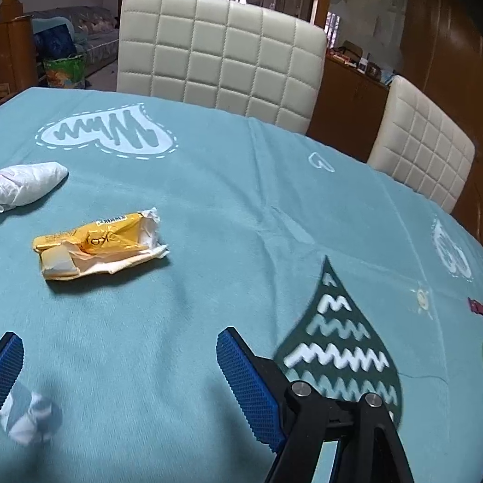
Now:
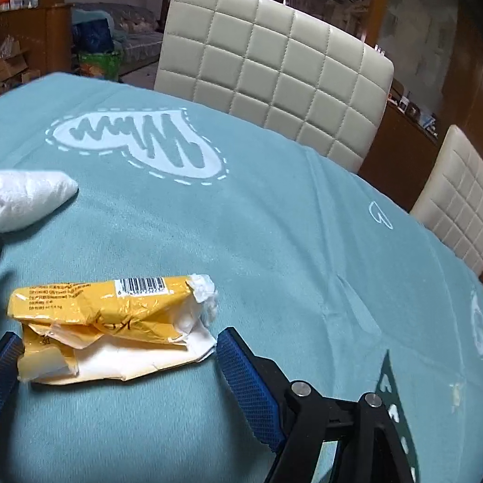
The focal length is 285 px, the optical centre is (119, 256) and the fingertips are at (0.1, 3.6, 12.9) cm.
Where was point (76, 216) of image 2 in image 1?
[69, 189]
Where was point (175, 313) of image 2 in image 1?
[138, 230]
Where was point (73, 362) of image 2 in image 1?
[79, 268]
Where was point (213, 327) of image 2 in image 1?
[168, 242]
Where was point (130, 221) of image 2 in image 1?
[107, 187]
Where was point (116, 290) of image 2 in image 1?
[97, 223]
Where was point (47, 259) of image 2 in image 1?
[54, 217]
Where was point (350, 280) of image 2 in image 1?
[284, 209]
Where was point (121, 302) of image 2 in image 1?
[100, 227]
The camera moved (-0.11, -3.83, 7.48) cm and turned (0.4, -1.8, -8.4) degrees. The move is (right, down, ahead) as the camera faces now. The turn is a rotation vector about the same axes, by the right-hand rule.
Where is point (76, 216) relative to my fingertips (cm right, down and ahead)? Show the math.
Same point in image 1: (69, 189)
Lens distortion: too large to triangulate
Depth ≈ 17.5 cm
Right of the camera = (x − centre x) × depth / focal length = (76 − 119) × 17.5 / 285 = -2.6 cm
Down from the camera = (y − centre y) × depth / focal length = (216 − 256) × 17.5 / 285 = -2.5 cm
Offset = (right, down, depth) − fingertips = (-2.6, -2.5, 17.5) − (0.1, 3.6, 12.9) = (-2.7, -6.1, 4.6) cm
Between the fingers? no
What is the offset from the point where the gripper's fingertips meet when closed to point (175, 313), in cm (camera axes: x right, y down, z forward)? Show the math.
Same point in image 1: (138, 230)
Lens distortion: small
With the camera's turn undone = (138, 230) rotated by (-0.4, 1.8, 8.4) degrees = (150, 236)
Shift in y = 236 − 313 = -77 px
Pixels from centre = 236 − 256 = -20 px
Depth = (focal length × move down − pixels from centre × move ahead) / shift = (285 × (-3.83) − (-20) × 7.48) / (-77) = (-1091.55 − (-149.6)) / (-77) = -941.95 / (-77) = 12.2 cm
Right of the camera = (x − centre x) × depth / focal length = (175 − 119) × 12.2 / 285 = 2.4 cm
Down from the camera = (y − centre y) × depth / focal length = (313 − 256) × 12.2 / 285 = 2.4 cm
Offset = (right, down, depth) − fingertips = (2.4, 2.4, 12.2) − (0.1, 3.6, 12.9) = (2.3, -1.2, -0.7) cm
Between the fingers? maybe
